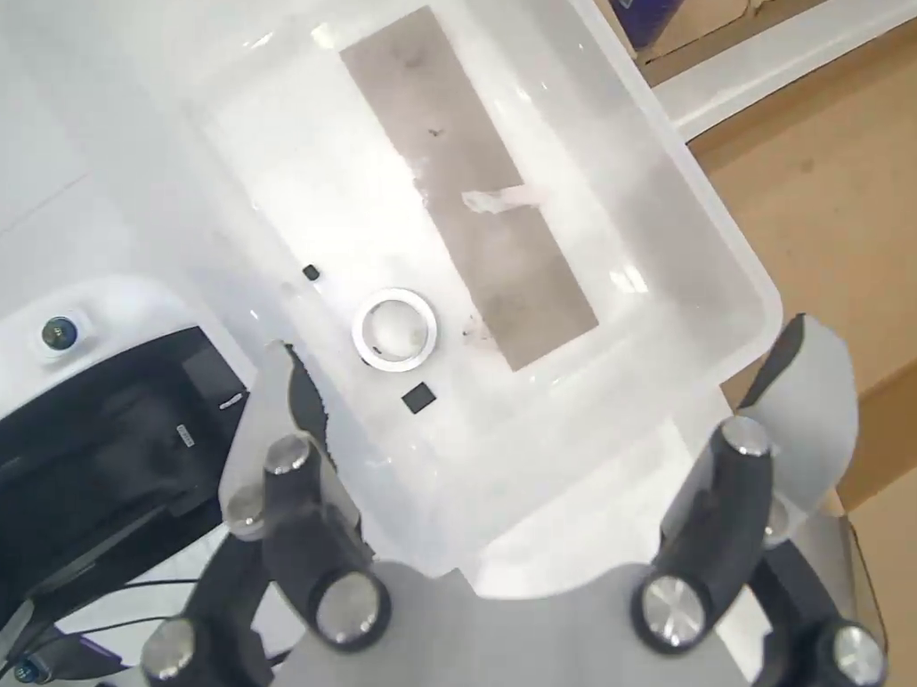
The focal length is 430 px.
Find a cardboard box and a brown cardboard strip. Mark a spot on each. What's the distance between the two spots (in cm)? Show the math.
Cardboard box: pixel (910, 191), depth ≈ 27.3 cm
Brown cardboard strip: pixel (507, 256), depth ≈ 25.8 cm
Gap across the image ≈ 27.6 cm
Depth gap = 27.3 - 25.8 = 1.5 cm
Straight-line distance = sqrt(gap across the image^2 + depth gap^2) = sqrt(27.6^2 + 1.5^2) = 27.6 cm
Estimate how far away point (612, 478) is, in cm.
27.8
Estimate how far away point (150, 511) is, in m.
0.69
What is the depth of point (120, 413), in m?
0.68
